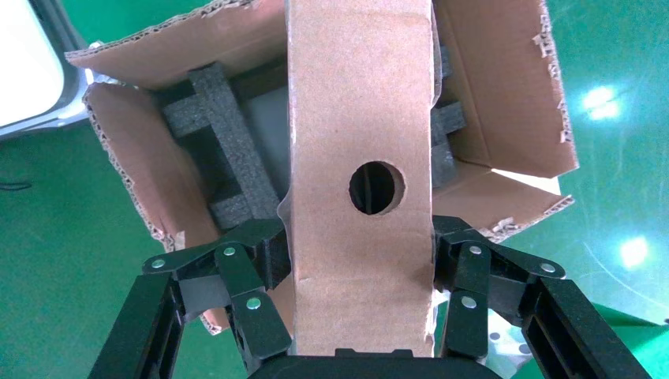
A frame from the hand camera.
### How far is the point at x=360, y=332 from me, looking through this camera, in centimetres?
The depth is 12 centimetres.

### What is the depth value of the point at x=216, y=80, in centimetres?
Its depth is about 43 centimetres.

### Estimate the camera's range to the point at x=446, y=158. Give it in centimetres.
That's 51 centimetres.

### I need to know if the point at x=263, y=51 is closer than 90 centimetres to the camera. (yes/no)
Yes.

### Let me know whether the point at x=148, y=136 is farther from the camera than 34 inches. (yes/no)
No.

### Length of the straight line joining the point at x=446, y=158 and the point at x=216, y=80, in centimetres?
Roughly 34 centimetres.

